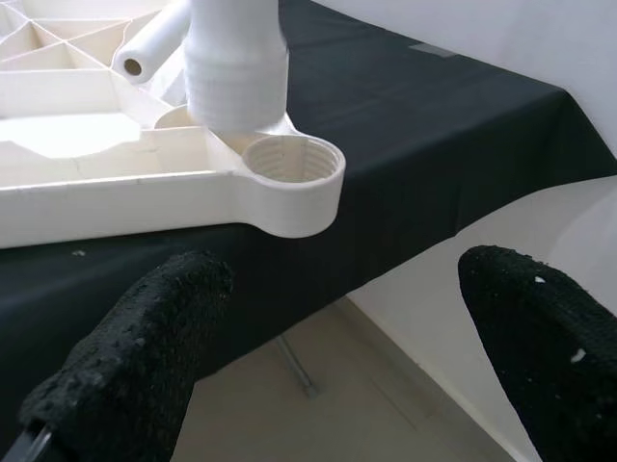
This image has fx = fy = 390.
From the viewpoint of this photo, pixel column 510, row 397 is 3.1 in away.
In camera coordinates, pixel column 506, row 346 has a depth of 3.2 in.
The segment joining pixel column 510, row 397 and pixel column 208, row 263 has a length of 2.8 in.
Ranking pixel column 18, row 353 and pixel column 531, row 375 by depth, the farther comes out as pixel column 18, row 353.
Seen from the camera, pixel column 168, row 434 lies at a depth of 2.7 in.
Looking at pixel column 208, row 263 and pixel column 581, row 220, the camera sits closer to pixel column 208, row 263.
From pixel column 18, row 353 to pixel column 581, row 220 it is 21.3 in.
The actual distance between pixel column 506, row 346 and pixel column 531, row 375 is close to 0.3 in.
